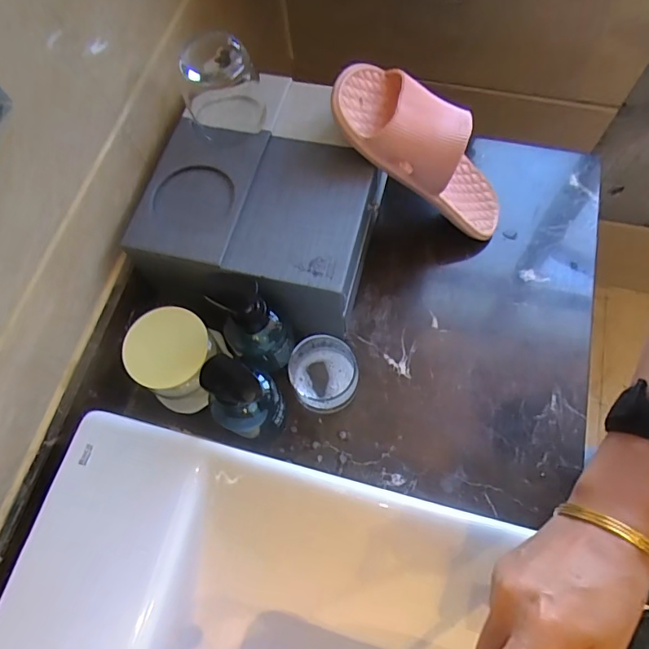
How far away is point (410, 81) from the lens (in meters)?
0.48

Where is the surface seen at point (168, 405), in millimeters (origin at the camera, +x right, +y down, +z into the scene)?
(-172, 89, 514)

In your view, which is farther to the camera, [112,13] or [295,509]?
[112,13]

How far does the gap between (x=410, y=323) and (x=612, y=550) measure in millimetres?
342

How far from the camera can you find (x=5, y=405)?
389mm

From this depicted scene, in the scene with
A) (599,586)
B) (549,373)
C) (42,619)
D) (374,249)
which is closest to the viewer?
(599,586)

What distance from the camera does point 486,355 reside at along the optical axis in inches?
21.20

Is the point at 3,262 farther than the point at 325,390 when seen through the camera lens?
No

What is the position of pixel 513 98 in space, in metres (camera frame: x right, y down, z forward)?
(0.345, -0.413, 0.854)

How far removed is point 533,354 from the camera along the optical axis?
1.764ft

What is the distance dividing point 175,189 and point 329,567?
1.289 feet

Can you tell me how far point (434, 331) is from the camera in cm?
55.4

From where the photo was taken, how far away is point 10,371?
15.30 inches

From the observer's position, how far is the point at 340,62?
0.87 m

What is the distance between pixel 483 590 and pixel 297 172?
1.373 feet

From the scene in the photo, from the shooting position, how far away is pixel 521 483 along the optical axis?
0.48m

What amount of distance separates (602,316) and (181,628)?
1.28 meters

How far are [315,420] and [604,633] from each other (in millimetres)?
336

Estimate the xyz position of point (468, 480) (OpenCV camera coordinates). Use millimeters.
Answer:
(150, 163, 488)

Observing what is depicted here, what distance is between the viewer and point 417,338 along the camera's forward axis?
55.1cm

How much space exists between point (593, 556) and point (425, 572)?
14.9 centimetres

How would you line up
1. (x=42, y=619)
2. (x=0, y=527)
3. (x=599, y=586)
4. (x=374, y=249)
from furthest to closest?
1. (x=374, y=249)
2. (x=0, y=527)
3. (x=42, y=619)
4. (x=599, y=586)

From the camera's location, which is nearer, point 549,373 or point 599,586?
point 599,586
